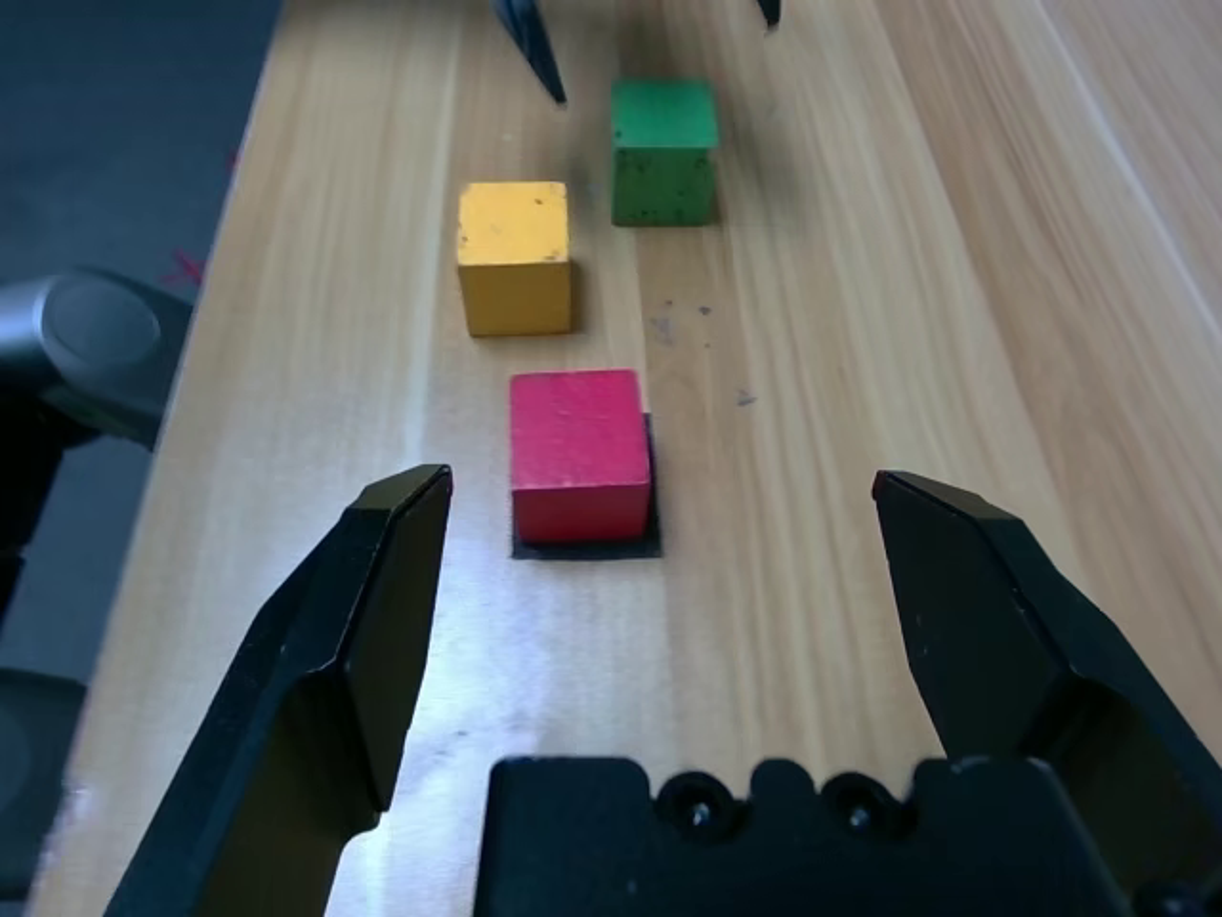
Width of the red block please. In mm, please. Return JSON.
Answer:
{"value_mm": 40}
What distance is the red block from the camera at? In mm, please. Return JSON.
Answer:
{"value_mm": 219}
